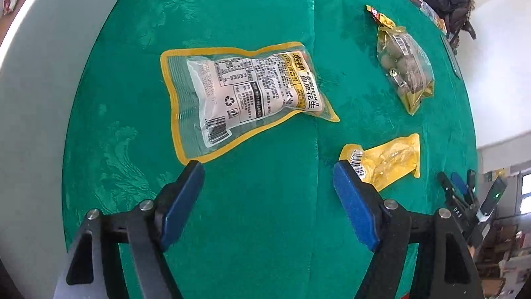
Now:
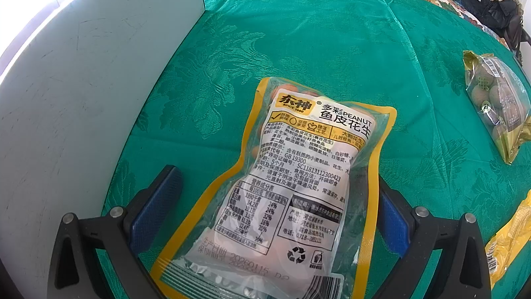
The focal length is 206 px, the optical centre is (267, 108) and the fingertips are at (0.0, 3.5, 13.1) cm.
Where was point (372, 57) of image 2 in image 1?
[275, 1]
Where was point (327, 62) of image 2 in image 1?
[236, 2]
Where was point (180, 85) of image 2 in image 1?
[128, 12]
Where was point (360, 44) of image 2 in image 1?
out of view
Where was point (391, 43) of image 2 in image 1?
out of view
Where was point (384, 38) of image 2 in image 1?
out of view
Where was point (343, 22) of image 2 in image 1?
out of view
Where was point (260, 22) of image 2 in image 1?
out of view
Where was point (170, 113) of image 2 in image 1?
[121, 32]
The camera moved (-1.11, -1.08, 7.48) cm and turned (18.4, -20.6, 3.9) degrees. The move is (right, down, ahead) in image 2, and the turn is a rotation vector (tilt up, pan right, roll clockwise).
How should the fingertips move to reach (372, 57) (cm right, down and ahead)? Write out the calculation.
Match in image 1: (275, 1)
Lens distortion: too large to triangulate
Estimated depth ≈ 17.4 cm
Right of the camera ≈ 10.1 cm
Down from the camera ≈ -4.9 cm
Offset = (right, down, depth) - fingertips = (10.1, -4.9, 17.4) - (0.0, 3.5, 13.1) = (10.1, -8.4, 4.3) cm
Would closing now pinch that exact spot? no
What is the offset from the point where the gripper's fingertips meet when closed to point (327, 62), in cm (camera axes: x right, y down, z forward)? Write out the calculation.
Match in image 1: (236, 2)
Lens distortion: too large to triangulate
Estimated depth ≈ 16.8 cm
Right of the camera ≈ 5.1 cm
Down from the camera ≈ -4.0 cm
Offset = (right, down, depth) - fingertips = (5.1, -4.0, 16.8) - (0.0, 3.5, 13.1) = (5.1, -7.5, 3.7) cm
Would closing now pinch that exact spot? no
